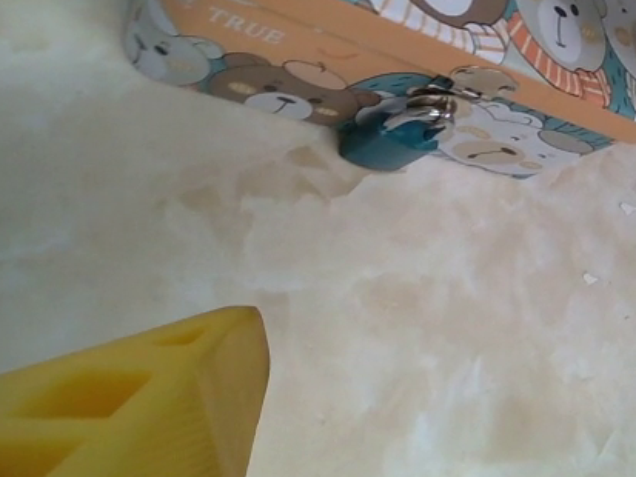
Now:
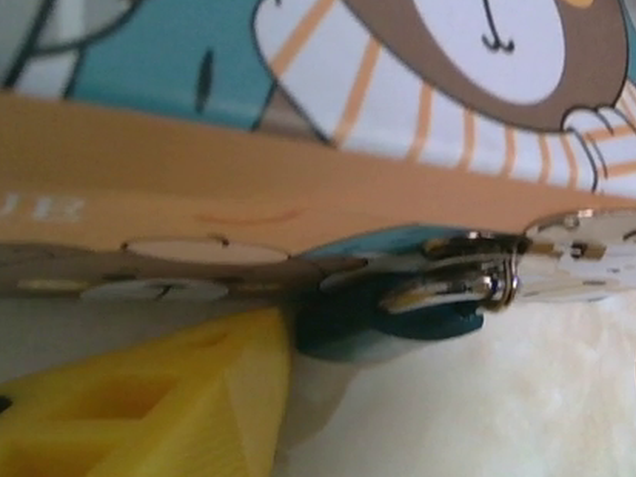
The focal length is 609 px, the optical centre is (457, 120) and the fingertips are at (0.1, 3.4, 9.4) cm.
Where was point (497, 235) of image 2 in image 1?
[441, 83]
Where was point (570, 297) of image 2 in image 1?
[500, 168]
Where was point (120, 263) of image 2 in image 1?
[276, 77]
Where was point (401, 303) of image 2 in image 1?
[394, 122]
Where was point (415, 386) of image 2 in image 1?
[398, 192]
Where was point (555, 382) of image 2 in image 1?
[482, 214]
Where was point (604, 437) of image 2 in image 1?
[510, 253]
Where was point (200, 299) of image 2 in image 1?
[295, 117]
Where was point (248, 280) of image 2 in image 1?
[323, 104]
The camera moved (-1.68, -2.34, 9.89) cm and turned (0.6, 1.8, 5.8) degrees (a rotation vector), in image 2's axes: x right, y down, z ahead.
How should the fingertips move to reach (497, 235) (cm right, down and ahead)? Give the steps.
In image 1: (441, 83)
Lens distortion: small
With the camera's turn undone = (441, 83) rotated by (-0.6, -1.8, -5.8) degrees = (419, 92)
Disparity in y = 92 - 235 = -143 px
Pixels from centre = 92 - 120 = -28 px
Depth = (focal length * move down - pixels from centre * move ahead) / disparity = (609 * (-2.34) - (-28) * 9.89) / (-143) = (-1425.06 - (-276.92)) / (-143) = -1148.14 / (-143) = 8.0 cm
Right of the camera = (x - centre x) * depth / focal length = (497 - 457) * 8.0 / 609 = 0.5 cm
Down from the camera = (y - centre y) * depth / focal length = (235 - 120) * 8.0 / 609 = 1.5 cm
From the fingertips = (right, down, depth) - fingertips = (0.5, 1.5, 8.0) - (0.1, 3.4, 9.4) = (0.4, -1.9, -1.4) cm
Between the fingers? no
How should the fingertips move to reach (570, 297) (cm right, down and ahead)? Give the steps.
In image 1: (500, 168)
Lens distortion: small
With the camera's turn undone = (500, 168) rotated by (-0.6, -1.8, -5.8) degrees = (486, 171)
Disparity in y = 171 - 297 = -126 px
Pixels from centre = 171 - 120 = 51 px
Depth = (focal length * move down - pixels from centre * move ahead) / disparity = (609 * (-2.34) - 51 * 9.89) / (-126) = (-1425.06 - 504.39) / (-126) = -1929.45 / (-126) = 15.3 cm
Right of the camera = (x - centre x) * depth / focal length = (570 - 457) * 15.3 / 609 = 2.8 cm
Down from the camera = (y - centre y) * depth / focal length = (297 - 120) * 15.3 / 609 = 4.4 cm
From the fingertips = (right, down, depth) - fingertips = (2.8, 4.4, 15.3) - (0.1, 3.4, 9.4) = (2.7, 1.0, 5.9) cm
Between the fingers? no
